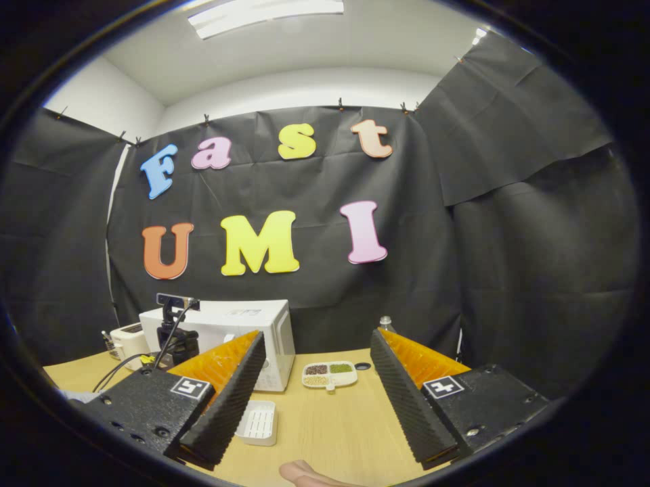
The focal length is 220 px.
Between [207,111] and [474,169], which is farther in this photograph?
[207,111]

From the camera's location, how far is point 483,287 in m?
0.673

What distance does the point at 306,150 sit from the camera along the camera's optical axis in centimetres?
96.7

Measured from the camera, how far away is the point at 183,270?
32.66 inches

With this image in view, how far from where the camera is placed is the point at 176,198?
0.863 meters

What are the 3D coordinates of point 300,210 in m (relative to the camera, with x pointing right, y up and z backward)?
(-0.108, 0.165, -0.938)

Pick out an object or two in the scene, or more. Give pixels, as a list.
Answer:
- small white ribbed tray (258,422)

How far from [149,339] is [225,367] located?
24.89 inches

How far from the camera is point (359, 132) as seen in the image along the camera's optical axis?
98.0cm

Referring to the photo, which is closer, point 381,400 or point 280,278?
point 381,400

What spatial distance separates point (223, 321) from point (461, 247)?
37.32 inches

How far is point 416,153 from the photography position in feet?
3.141

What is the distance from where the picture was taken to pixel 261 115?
3.219ft

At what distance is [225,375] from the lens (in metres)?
0.079

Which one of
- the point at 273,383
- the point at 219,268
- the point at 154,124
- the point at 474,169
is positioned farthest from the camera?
the point at 154,124

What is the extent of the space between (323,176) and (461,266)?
0.784 meters

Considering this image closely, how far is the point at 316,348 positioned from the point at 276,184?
0.854m

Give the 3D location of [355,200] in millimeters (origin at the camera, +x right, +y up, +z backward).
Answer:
(136, 218, -938)
